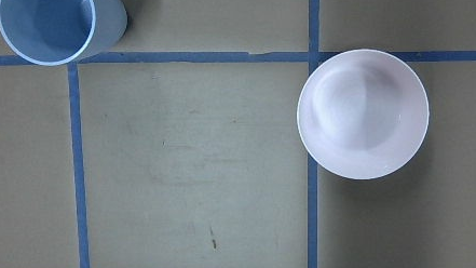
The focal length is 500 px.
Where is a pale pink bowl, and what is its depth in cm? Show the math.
Pixel: (363, 114)
Opposite edges: (342, 177), (384, 51)
Apparent size = sqrt((384 - 342)^2 + (177 - 51)^2) = 133 px
True size ≈ 12.0 cm
Distance from the camera = focal length * true size / apparent size = 500 * 12.0 / 133 = 45.1 cm
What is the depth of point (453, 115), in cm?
49.1
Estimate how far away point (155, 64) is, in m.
0.49
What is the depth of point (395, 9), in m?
0.48
